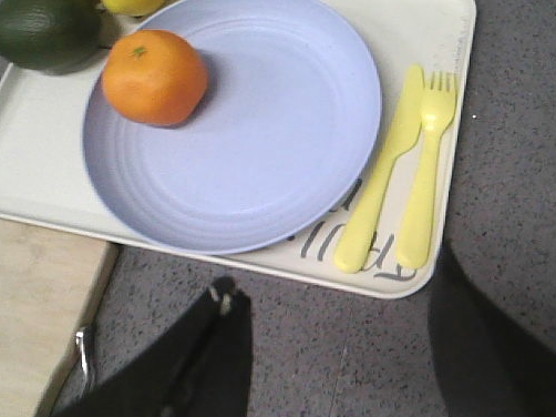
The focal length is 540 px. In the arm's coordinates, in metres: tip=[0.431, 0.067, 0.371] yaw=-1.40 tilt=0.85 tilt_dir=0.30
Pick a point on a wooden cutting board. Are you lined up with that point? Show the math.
Wooden cutting board: pixel (39, 276)
Going straight down, the gripper lands at: (395, 402)
Error right in the image ≈ -0.240 m
Error up in the image ≈ 0.084 m
Image right, in the arm's axes = (cos(yaw), sin(yaw)) = (cos(-1.40), sin(-1.40)) = (0.170, -0.985)
Image up, in the arm's axes = (-sin(yaw), cos(yaw)) = (0.985, 0.170)
Move = error right × image right + error up × image up = -0.240 × (0.170, -0.985) + 0.084 × (0.985, 0.170) = (0.042, 0.251) m
Goal = tip + move = (0.431, 0.067) + (0.042, 0.251) = (0.473, 0.318) m
Length of the move = √(0.042² + 0.251²) = 0.254 m
Lined up (within 0.02 m)? 0.254 ≥ 0.02, so no
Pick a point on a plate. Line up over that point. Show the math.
Plate: pixel (276, 143)
Going straight down, the gripper lands at: (395, 402)
Error right in the image ≈ -0.077 m
Error up in the image ≈ 0.182 m
Image right, in the arm's axes = (cos(yaw), sin(yaw)) = (cos(-1.40), sin(-1.40)) = (0.170, -0.985)
Image up, in the arm's axes = (-sin(yaw), cos(yaw)) = (0.985, 0.170)
Move = error right × image right + error up × image up = -0.077 × (0.170, -0.985) + 0.182 × (0.985, 0.170) = (0.166, 0.107) m
Goal = tip + move = (0.431, 0.067) + (0.166, 0.107) = (0.597, 0.174) m
Length of the move = √(0.166² + 0.107²) = 0.197 m
Already lined up (within 0.02 m)? 0.197 ≥ 0.02, so no
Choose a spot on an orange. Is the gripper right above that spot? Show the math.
Orange: pixel (155, 75)
Going straight down, the gripper lands at: (395, 402)
Error right in the image ≈ -0.149 m
Error up in the image ≈ 0.206 m
Image right, in the arm's axes = (cos(yaw), sin(yaw)) = (cos(-1.40), sin(-1.40)) = (0.170, -0.985)
Image up, in the arm's axes = (-sin(yaw), cos(yaw)) = (0.985, 0.170)
Move = error right × image right + error up × image up = -0.149 × (0.170, -0.985) + 0.206 × (0.985, 0.170) = (0.178, 0.182) m
Goal = tip + move = (0.431, 0.067) + (0.178, 0.182) = (0.609, 0.249) m
Length of the move = √(0.178² + 0.182²) = 0.255 m
Lined up (within 0.02 m)? 0.255 ≥ 0.02, so no
